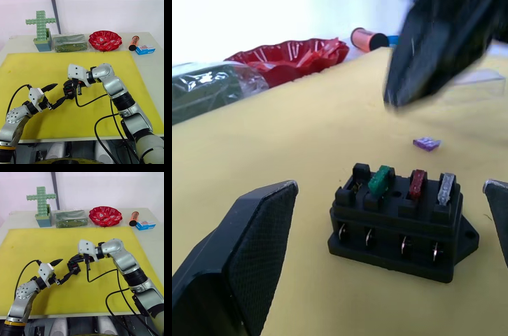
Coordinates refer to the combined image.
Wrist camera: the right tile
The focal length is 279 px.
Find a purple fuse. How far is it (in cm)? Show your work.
Location: (427, 144)
Edges: (414, 140), (437, 147)
Apparent size = sqrt((437 - 414)^2 + (147 - 140)^2) = 24 px
Actual size: about 2.1 cm
Distance = focal length * actual size / apparent size = 279 * 2.1 / 24 = 24.4 cm
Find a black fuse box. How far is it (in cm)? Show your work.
Location: (397, 225)
Edges: (333, 200), (478, 235)
Apparent size = sqrt((478 - 333)^2 + (235 - 200)^2) = 149 px
Actual size: about 8.0 cm
Distance = focal length * actual size / apparent size = 279 * 8.0 / 149 = 15.0 cm
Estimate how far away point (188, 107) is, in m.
0.365
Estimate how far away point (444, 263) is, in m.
0.133
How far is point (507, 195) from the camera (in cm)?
8.8
